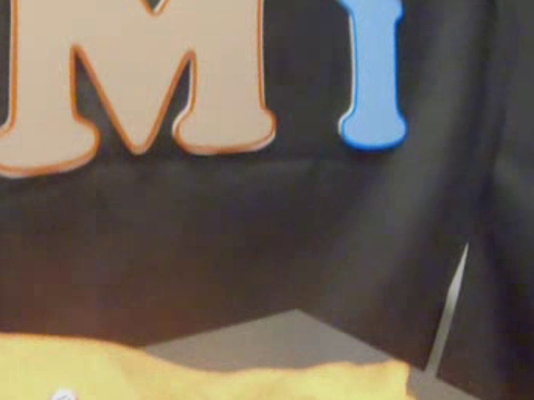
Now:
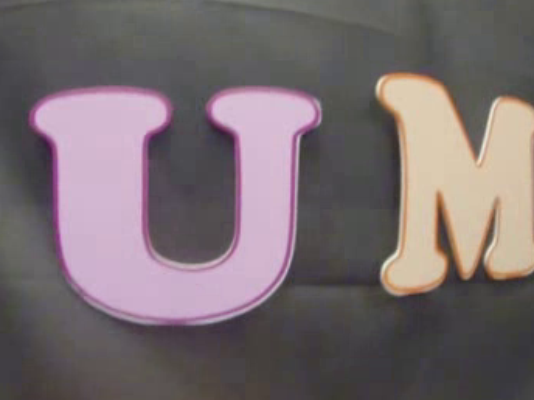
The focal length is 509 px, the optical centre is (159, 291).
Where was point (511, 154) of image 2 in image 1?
[220, 3]
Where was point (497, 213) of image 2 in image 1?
[190, 71]
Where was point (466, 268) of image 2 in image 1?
[137, 141]
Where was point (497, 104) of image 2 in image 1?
out of view
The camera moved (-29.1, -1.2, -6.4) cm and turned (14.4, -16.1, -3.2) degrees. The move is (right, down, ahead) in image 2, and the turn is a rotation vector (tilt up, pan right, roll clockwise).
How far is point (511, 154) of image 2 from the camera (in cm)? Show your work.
In image 1: (220, 3)
Lens distortion: too large to triangulate
Depth ~ 60.7 cm
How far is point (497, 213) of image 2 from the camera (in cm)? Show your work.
In image 1: (190, 71)
Lens distortion: too large to triangulate
Depth ~ 61.5 cm
